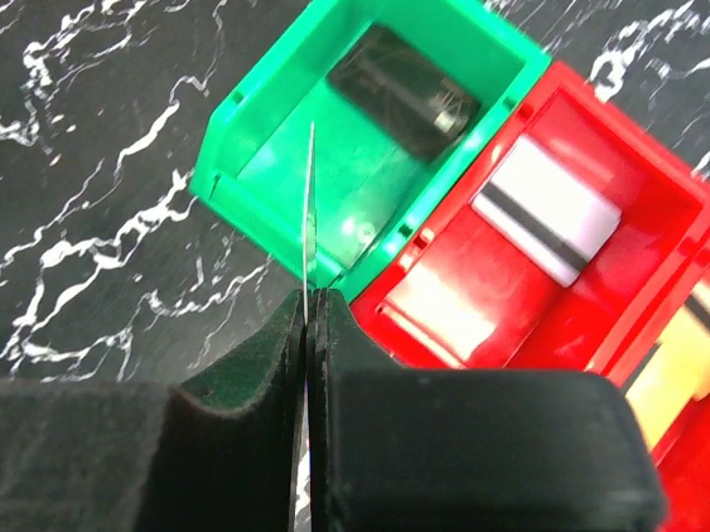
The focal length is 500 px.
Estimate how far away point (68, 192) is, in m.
0.332
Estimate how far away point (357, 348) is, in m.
0.096
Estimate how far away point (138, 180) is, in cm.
33.3
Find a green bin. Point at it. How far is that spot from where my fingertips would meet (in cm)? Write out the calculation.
Where the fingertips would meet: pixel (310, 297), depth: about 14.9 cm
Green bin: pixel (377, 192), depth: about 33.4 cm
Forward = object depth - fingertip depth = 33.4 - 14.9 = 18.5 cm
Right of the fingertips: about 3.5 cm
Down from the fingertips: about -5.0 cm
Total distance = sqrt(forward^2 + right^2 + down^2) = sqrt(18.5^2 + 3.5^2 + (-5.0)^2) = 19.5 cm
